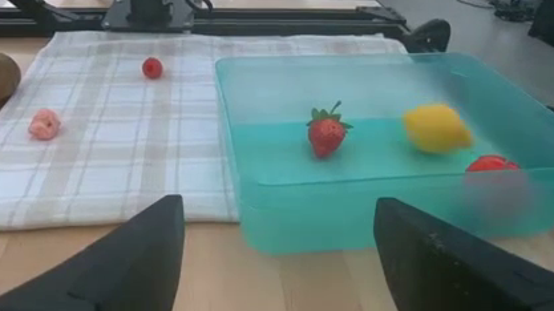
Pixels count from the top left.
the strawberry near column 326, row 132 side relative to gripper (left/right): right
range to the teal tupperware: 25.9 centimeters
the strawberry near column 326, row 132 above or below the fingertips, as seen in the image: above
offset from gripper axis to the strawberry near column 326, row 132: right by 6.9 centimeters and down by 5.8 centimeters
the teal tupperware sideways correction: right by 3.2 centimeters
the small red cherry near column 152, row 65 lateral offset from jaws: left by 10.6 centimeters
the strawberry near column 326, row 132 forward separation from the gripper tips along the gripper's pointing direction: 26.4 centimeters
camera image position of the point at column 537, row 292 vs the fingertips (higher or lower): lower
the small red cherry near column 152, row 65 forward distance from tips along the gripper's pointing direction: 40.5 centimeters
